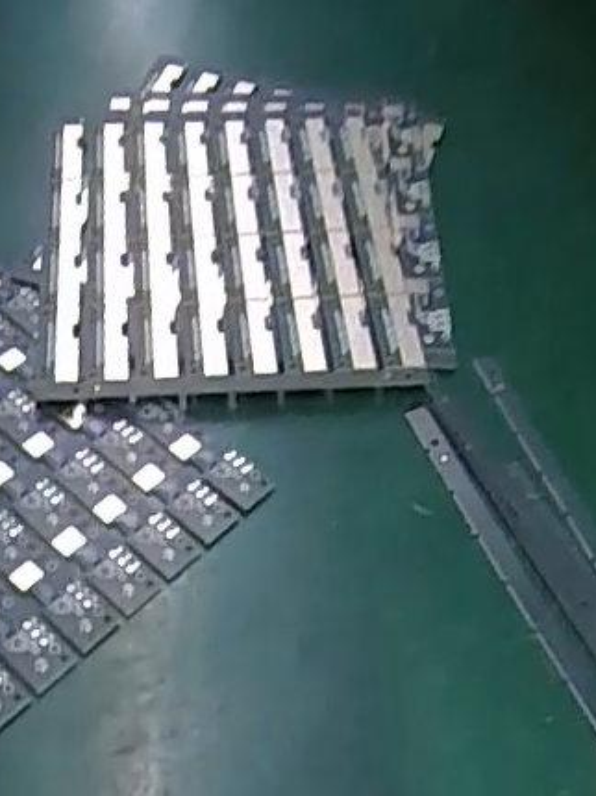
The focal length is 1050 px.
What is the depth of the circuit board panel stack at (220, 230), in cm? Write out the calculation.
Endpoints: (47, 248), (440, 248)
Actual size ≈ 11.0 cm
Apparent size = 440 - 47 = 393 px
Distance from the camera = focal length × actual size / apparent size = 1050 × 11.0 / 393 = 29.4 cm
